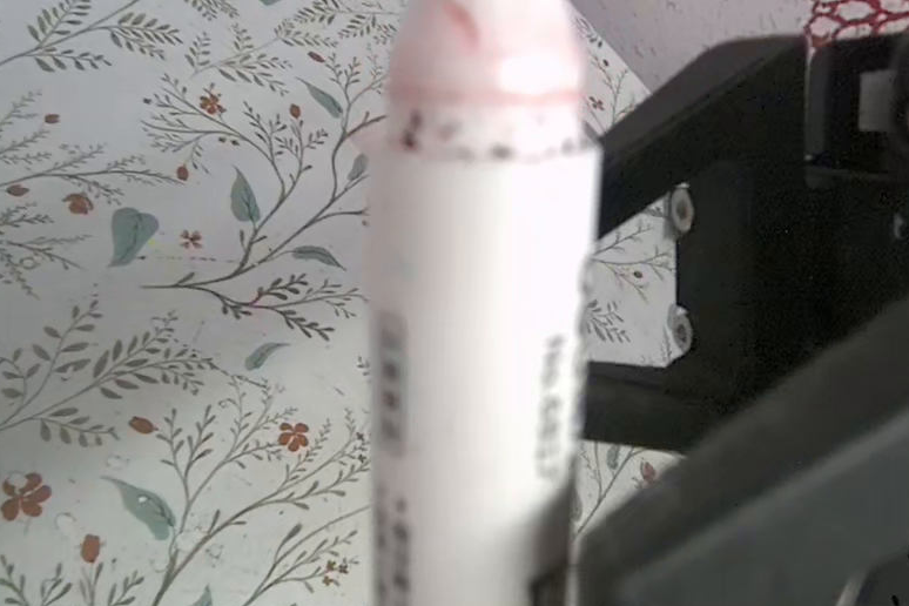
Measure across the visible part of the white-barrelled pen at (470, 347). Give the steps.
True size ≈ 1.5 cm
Edge pixels: (370, 341), (582, 355)
Size in pixels = √((582 − 370)² + (355 − 341)²) = 212 px
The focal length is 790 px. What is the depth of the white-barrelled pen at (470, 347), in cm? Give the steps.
Depth = focal length × true size / size in pixels = 790 × 1.5 / 212 = 5.6 cm
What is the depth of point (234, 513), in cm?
31.7
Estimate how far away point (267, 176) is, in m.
0.414
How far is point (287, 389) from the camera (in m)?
0.355
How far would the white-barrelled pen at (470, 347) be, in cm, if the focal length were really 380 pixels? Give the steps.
Depth = focal length × true size / size in pixels = 380 × 1.5 / 212 = 2.7 cm
